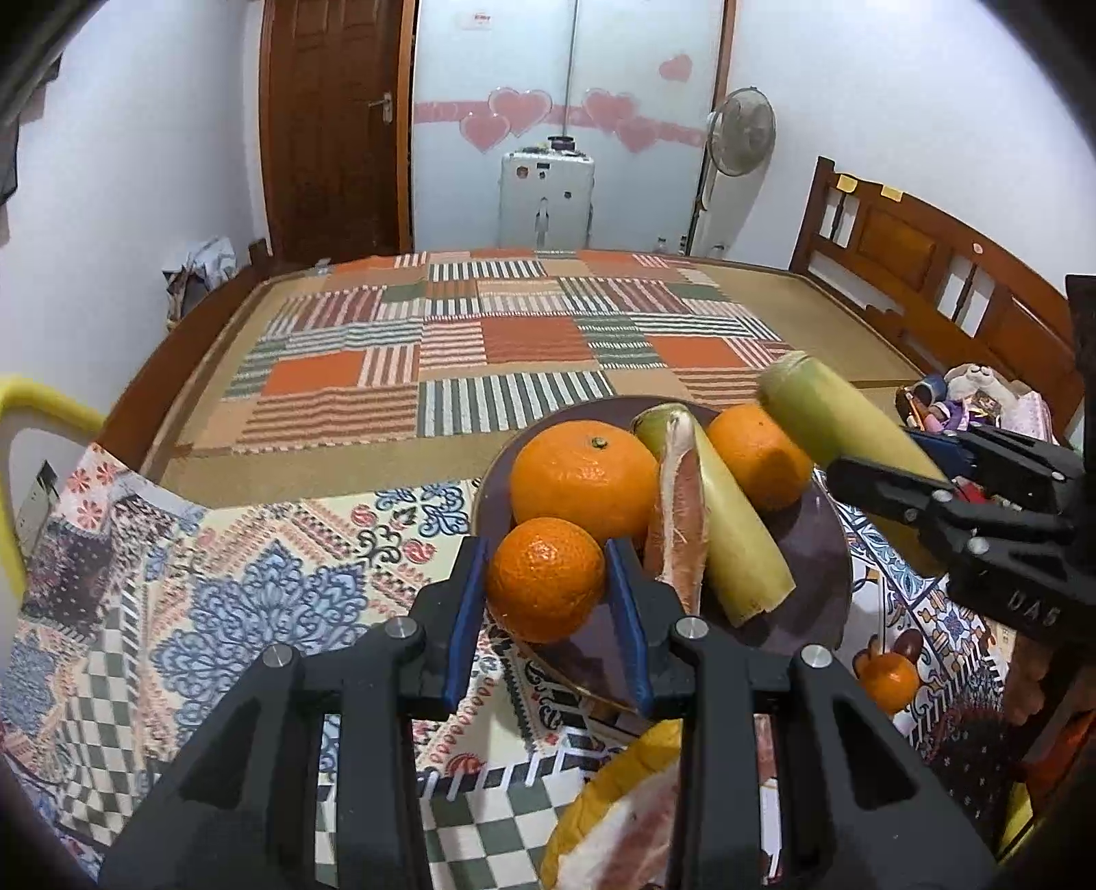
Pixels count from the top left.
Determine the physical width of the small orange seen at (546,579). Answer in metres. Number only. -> 0.03
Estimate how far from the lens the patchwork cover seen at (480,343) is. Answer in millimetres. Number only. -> 706
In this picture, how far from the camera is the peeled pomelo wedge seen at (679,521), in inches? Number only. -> 5
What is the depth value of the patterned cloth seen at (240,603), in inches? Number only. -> 6
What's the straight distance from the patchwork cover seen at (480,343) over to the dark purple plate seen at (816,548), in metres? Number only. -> 0.62
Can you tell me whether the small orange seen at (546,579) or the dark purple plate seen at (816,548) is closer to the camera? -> small orange
